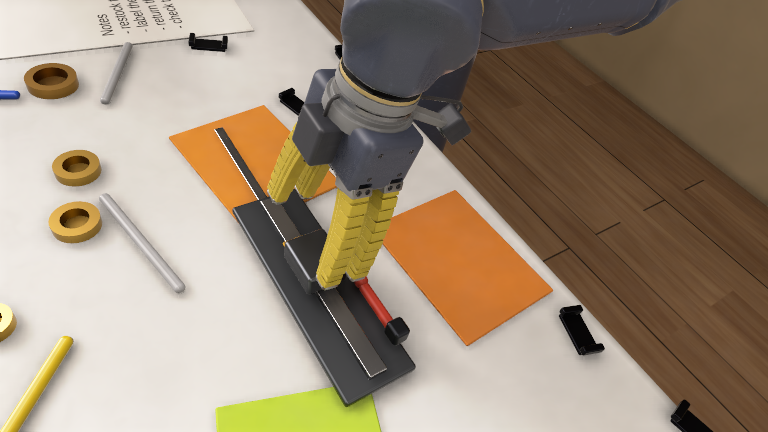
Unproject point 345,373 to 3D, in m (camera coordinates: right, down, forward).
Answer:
(-0.036, 0.147, 0.500)

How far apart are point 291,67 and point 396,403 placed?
1.772 feet

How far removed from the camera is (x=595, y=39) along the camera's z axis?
241.3cm

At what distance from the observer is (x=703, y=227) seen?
188.4cm

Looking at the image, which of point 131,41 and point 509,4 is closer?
point 509,4

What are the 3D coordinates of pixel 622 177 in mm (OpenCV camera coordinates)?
(883, -143, 1990)

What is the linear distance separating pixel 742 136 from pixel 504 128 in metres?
0.892

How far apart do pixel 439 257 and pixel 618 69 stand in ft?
6.917

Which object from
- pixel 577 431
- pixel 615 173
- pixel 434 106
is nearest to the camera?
pixel 577 431

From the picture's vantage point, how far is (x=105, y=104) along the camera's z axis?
69.7 centimetres

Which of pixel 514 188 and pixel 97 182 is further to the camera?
pixel 514 188

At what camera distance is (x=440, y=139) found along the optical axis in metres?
1.362

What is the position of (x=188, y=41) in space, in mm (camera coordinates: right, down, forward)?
(-292, -260, 802)

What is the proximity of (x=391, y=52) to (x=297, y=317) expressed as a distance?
0.966 ft

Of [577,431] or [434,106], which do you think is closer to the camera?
[577,431]

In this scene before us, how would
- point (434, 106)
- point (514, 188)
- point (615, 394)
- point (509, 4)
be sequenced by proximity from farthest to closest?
point (514, 188) > point (434, 106) > point (615, 394) > point (509, 4)

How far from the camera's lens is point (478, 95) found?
2177 mm

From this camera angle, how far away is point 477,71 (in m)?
2.296

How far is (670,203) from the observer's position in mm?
1939

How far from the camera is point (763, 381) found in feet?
4.904

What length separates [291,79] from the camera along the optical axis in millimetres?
807

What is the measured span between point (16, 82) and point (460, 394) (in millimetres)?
674

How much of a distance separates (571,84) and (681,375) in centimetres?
135.7
